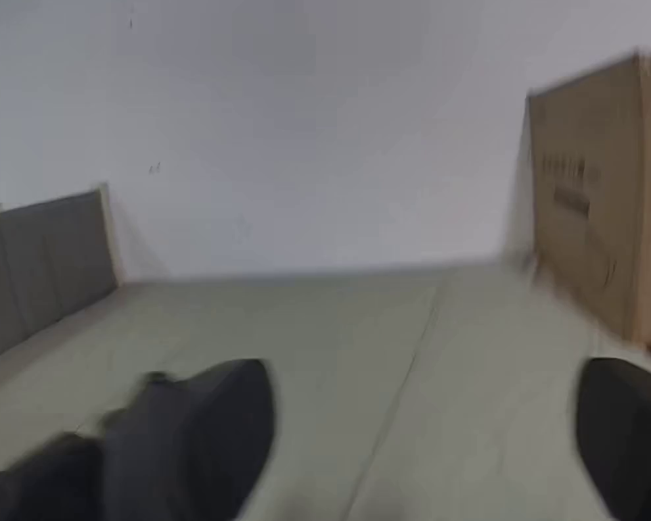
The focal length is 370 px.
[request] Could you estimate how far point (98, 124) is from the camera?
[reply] around 1258 mm
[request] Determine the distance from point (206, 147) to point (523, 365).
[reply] around 1106 mm
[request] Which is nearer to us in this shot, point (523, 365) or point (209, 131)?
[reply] point (523, 365)
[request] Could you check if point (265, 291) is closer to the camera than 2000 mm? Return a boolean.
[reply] true
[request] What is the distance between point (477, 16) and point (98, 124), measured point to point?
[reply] around 1417 mm
